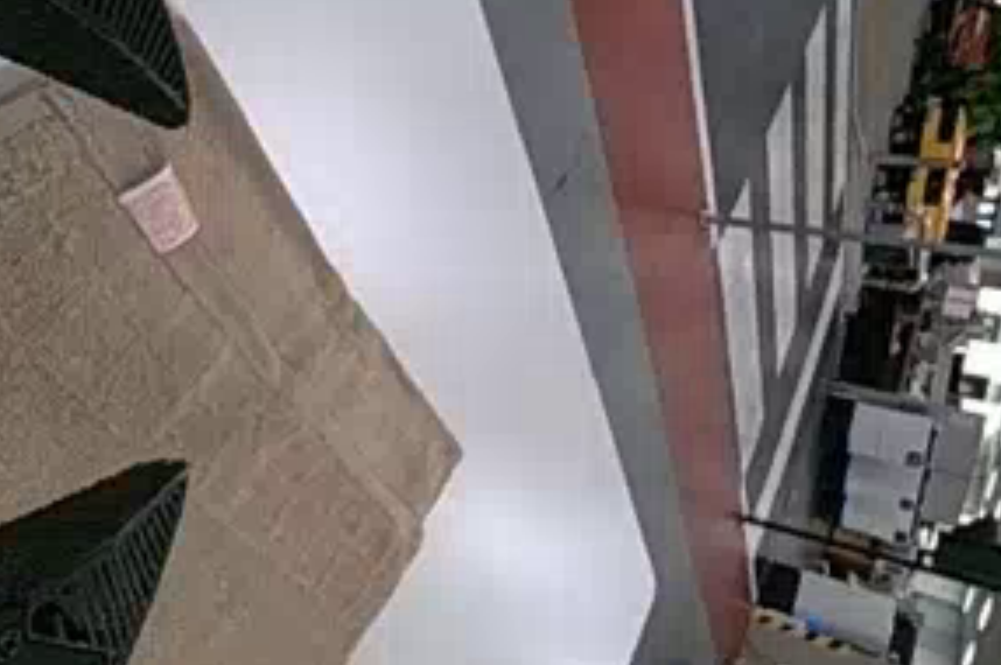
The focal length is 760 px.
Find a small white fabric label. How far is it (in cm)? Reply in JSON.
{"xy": [155, 201], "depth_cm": 28.0}
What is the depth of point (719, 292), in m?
3.909
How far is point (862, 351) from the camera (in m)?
8.390
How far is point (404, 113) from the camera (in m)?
0.394
